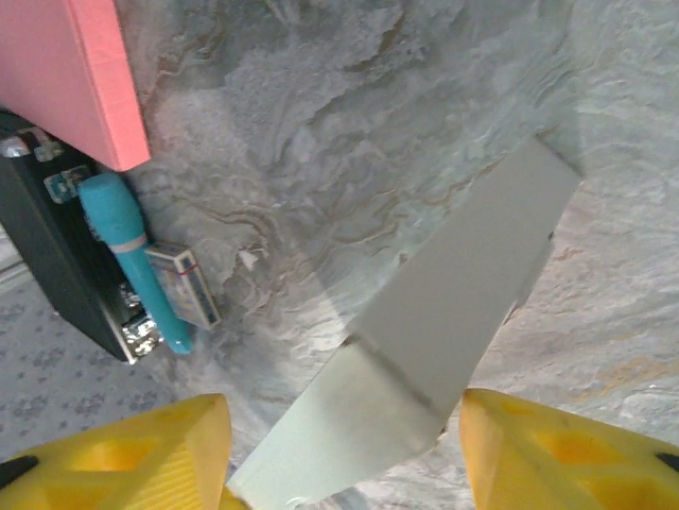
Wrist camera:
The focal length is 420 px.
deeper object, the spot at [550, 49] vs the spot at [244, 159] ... spot at [244, 159]
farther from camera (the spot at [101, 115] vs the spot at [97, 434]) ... spot at [101, 115]
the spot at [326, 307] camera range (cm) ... 31.3
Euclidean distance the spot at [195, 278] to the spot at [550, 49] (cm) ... 35.0
